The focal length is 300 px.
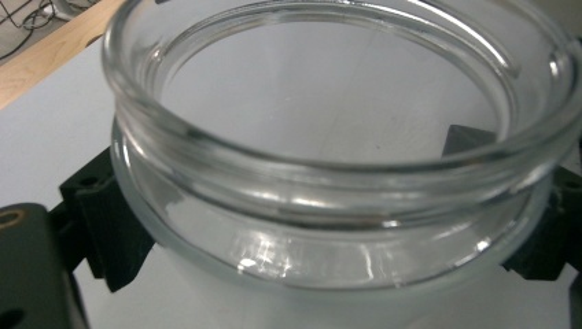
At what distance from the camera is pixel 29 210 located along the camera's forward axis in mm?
68

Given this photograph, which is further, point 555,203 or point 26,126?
point 26,126

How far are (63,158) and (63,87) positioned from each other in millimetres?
97

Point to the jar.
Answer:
(330, 180)

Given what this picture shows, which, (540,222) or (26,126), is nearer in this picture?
(540,222)

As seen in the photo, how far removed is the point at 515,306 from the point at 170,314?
0.21m

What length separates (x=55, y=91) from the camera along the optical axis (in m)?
0.30

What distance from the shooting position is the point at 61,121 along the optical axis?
27.6 cm

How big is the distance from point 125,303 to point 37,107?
224 millimetres

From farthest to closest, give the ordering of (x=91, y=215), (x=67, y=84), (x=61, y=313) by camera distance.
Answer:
(x=67, y=84), (x=91, y=215), (x=61, y=313)

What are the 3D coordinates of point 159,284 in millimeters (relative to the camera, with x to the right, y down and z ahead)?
(-86, 79, 194)

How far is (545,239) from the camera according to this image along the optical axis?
0.242 feet

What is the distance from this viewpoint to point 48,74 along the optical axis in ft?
1.11

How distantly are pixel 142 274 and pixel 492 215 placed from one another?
0.669 feet

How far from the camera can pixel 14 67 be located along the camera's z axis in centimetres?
34.4

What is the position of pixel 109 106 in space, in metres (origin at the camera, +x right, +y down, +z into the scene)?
(-0.176, -0.057, 0.287)

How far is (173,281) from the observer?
0.20 m

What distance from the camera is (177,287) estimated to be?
0.19 meters
